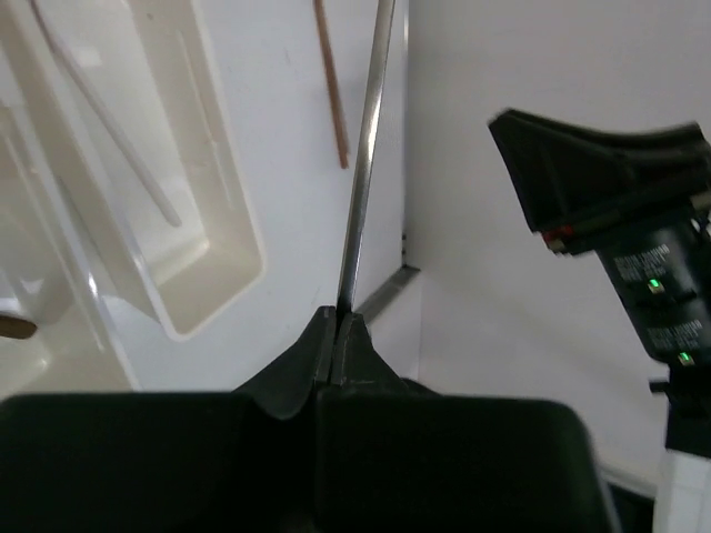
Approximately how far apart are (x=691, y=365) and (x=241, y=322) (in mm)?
366

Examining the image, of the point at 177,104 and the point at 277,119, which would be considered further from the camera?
the point at 277,119

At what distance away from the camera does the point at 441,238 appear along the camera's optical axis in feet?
2.456

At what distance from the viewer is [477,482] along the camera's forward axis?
0.097 feet

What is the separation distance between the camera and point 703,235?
26.5cm

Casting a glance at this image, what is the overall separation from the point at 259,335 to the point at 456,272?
41.9 cm

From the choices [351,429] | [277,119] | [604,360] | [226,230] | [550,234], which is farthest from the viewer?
[604,360]

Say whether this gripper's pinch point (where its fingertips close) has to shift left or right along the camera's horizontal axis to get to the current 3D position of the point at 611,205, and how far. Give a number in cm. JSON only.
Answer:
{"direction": "right", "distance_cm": 16.0}

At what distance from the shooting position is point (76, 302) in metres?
0.215

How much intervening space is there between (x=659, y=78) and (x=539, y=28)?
0.150 meters

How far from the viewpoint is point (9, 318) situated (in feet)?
0.811

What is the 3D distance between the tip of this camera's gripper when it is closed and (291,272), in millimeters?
334

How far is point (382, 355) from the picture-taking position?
29.27 inches

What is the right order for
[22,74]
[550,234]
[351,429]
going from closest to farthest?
[351,429] → [22,74] → [550,234]

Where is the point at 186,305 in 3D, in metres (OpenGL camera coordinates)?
(-0.123, -0.026, -0.315)

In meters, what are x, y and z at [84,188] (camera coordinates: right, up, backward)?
(-0.147, 0.045, -0.235)

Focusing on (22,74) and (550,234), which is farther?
(550,234)

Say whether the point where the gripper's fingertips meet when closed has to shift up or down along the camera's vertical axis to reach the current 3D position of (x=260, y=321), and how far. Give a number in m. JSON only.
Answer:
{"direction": "down", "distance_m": 0.036}

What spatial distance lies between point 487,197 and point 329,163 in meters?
0.296

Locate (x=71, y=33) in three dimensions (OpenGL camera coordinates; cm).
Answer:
(-16.0, 13.3, -24.3)

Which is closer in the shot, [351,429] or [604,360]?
[351,429]

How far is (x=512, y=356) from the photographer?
784 mm

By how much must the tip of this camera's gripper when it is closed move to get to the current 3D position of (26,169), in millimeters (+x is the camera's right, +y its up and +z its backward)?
(-128, 58, -26)

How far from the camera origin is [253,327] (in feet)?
1.460

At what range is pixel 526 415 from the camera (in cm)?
3.2

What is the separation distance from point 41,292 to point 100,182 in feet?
0.294

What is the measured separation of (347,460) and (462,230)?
0.716 m
